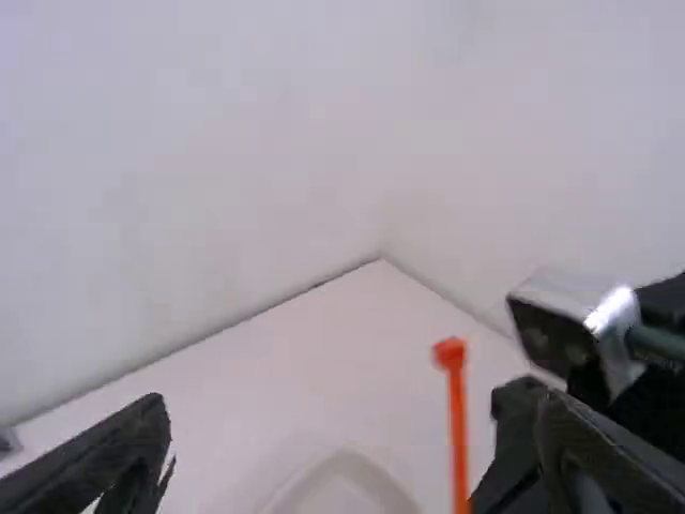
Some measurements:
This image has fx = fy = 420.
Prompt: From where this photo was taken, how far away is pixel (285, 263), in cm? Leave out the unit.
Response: 71.9

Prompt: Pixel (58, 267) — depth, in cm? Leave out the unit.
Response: 40.1

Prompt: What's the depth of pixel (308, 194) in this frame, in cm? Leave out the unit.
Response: 67.5

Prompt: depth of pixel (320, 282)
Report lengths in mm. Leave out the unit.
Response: 856

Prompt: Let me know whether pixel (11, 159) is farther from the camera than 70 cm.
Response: no

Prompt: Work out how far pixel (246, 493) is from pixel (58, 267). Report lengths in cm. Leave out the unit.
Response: 30.4

